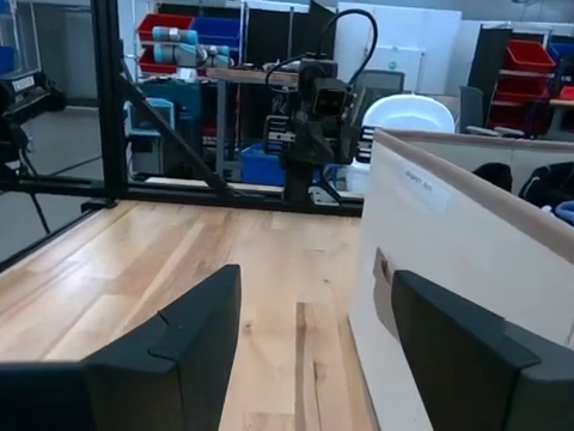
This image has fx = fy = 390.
I'd like the distance from the camera to the spot at <22, 87>.
roughly 717 millimetres
Let me know the depth of the spot at <505, 43>.
roughly 3607 millimetres
how much further back is the spot at <536, 125> compared to the spot at <340, 242>
roughly 3049 millimetres
depth of the spot at <423, 229>
roughly 229 millimetres
Guess how far the spot at <105, 247> is from the lens.
roughly 552 millimetres
What depth does the camera see the spot at <201, 398> at?
roughly 70 millimetres
how far is the spot at <423, 229> from the spot at <340, 242> in real life
roughly 400 millimetres
